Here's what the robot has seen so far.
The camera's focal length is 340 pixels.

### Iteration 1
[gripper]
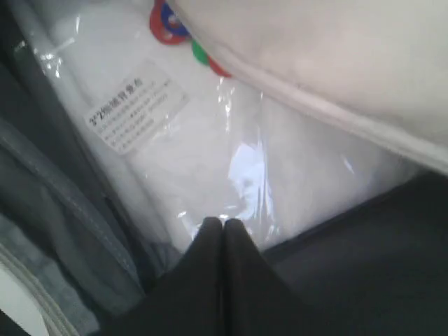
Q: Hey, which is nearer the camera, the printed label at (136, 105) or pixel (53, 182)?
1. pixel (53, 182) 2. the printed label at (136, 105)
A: 1
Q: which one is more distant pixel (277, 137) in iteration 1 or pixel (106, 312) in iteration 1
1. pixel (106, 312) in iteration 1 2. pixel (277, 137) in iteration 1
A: 2

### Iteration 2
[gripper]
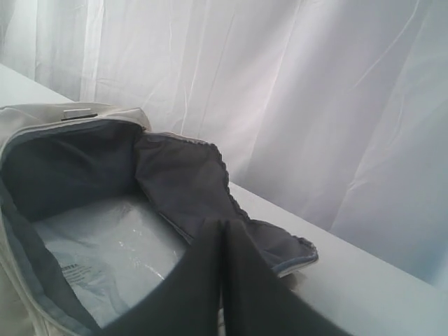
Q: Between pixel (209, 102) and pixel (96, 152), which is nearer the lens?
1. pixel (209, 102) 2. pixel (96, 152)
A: 2
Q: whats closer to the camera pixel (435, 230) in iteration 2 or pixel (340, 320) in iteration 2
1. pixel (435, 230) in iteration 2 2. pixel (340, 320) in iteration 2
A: 2
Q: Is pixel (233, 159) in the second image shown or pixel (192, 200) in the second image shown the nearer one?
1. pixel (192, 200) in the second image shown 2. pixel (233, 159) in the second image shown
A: 1
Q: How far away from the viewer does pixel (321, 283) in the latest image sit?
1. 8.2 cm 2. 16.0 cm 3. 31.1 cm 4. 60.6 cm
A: 4
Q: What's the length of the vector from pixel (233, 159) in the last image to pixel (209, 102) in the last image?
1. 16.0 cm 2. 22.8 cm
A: 1
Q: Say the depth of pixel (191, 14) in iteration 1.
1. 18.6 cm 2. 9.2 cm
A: 1
